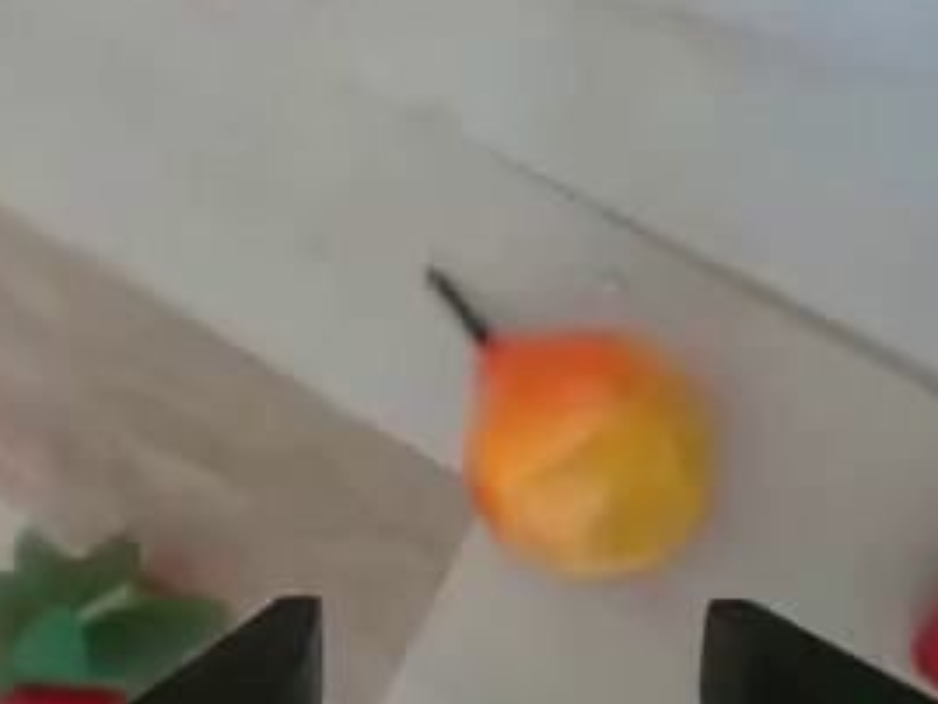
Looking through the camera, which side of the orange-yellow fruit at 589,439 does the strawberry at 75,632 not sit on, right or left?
right

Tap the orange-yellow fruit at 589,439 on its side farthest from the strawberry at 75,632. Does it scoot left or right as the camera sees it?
left

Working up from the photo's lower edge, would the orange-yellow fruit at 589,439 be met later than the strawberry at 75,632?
yes

